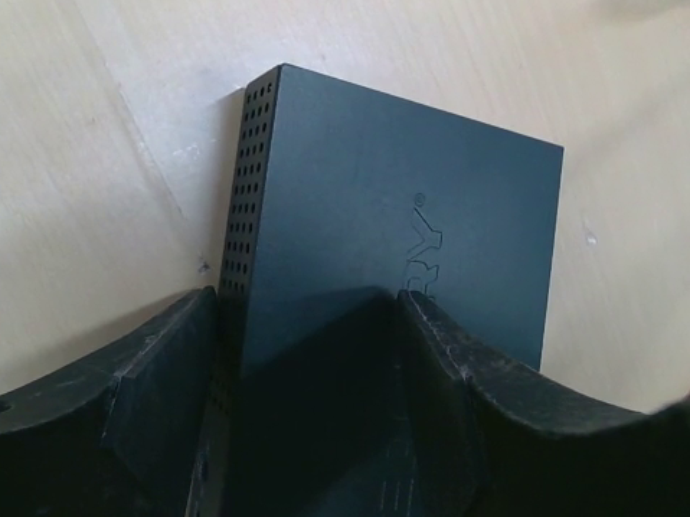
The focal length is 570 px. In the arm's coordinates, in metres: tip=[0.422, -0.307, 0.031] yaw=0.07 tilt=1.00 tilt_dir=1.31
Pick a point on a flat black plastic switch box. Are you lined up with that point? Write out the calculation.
Flat black plastic switch box: at (395, 231)
Going straight down, the gripper lands at: (306, 299)
Offset right in the picture ≈ 0.021 m
Offset up in the picture ≈ 0.018 m
Picture right, in the arm's axes = (cos(yaw), sin(yaw)) = (cos(0.07), sin(0.07)) = (0.998, 0.070)
Picture up, in the arm's axes = (-sin(yaw), cos(yaw)) = (-0.070, 0.998)
Move = offset right × picture right + offset up × picture up = 0.021 × (0.998, 0.070) + 0.018 × (-0.070, 0.998) = (0.020, 0.019) m
New position = tip + move = (0.422, -0.307) + (0.020, 0.019) = (0.442, -0.288) m
Distance to move = √(0.020² + 0.019²) = 0.028 m
Lined up (within 0.02 m)? 0.028 ≥ 0.02, so no
